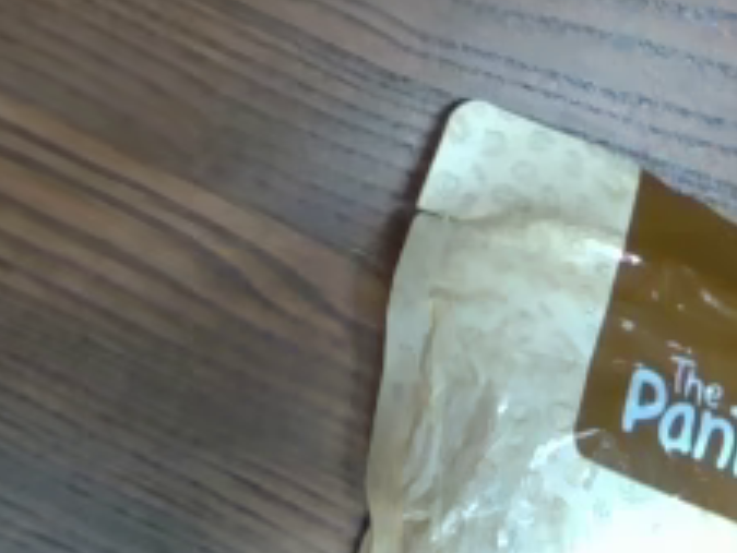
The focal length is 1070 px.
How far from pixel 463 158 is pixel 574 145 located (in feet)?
0.084

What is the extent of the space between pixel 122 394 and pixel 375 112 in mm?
83

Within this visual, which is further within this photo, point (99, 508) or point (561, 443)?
point (99, 508)

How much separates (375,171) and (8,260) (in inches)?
3.22

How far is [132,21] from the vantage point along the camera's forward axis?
0.745ft

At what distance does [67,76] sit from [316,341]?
7.9 cm

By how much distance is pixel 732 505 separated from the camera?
217 millimetres

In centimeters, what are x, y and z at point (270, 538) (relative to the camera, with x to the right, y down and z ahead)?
(-2.2, 5.9, 24.5)

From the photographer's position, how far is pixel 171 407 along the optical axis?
24.0 cm

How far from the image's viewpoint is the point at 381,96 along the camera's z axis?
0.232m

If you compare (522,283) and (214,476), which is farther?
(214,476)

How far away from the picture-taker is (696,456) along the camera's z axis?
21.4cm

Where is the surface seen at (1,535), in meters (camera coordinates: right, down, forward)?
(-0.081, 0.057, 0.242)

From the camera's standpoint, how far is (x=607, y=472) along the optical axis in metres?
0.212

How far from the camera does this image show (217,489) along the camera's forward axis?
0.797 feet

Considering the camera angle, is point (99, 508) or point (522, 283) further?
point (99, 508)

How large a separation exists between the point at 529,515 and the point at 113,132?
0.118 metres

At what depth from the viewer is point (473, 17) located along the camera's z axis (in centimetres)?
23.1

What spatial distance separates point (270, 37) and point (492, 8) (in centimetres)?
4.9

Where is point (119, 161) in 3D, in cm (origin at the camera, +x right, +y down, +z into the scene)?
(-5.4, -2.5, 23.1)

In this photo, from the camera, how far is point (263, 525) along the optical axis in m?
0.245
